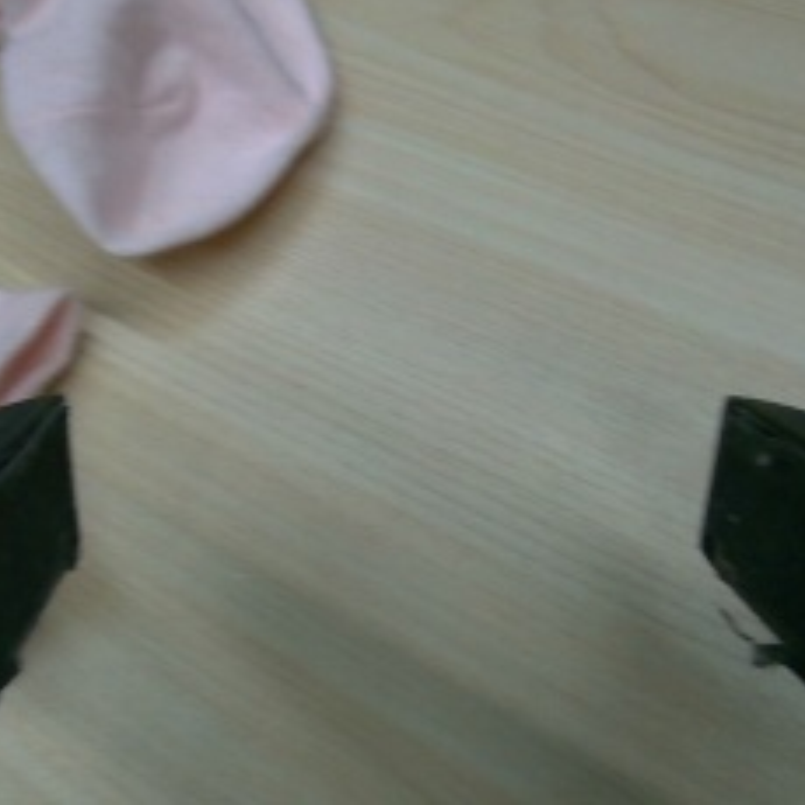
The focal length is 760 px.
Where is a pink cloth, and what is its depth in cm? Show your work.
Location: (166, 68)
Edge pixels: (5, 110), (327, 110)
Size in pixels = 327 - 5 = 322 px
Physical size ≈ 6.3 cm
Depth = focal length · physical size / size in pixels = 760 · 6.3 / 322 = 14.9 cm
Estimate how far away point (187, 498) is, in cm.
13.2
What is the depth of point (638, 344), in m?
0.131
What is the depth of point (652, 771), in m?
0.105
